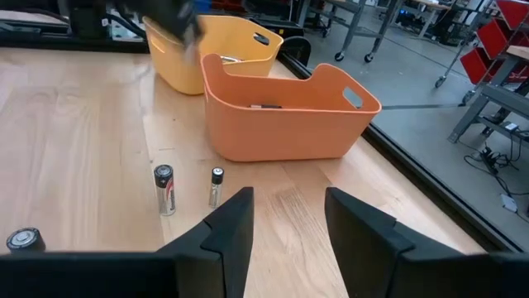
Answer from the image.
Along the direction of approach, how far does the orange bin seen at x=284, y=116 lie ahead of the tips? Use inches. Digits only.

6.4

